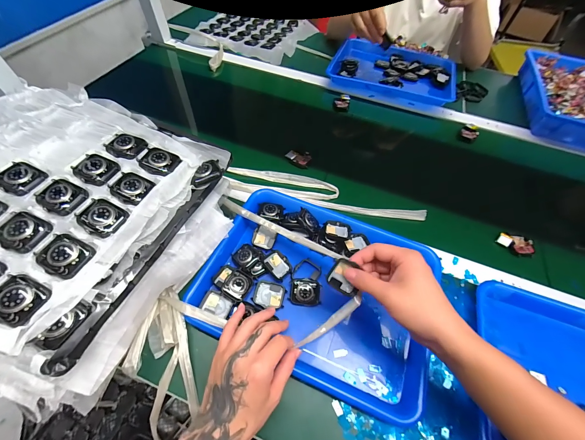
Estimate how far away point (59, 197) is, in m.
0.285
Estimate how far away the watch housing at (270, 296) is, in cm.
39.2
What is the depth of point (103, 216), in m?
0.281
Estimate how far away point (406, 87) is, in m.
0.734
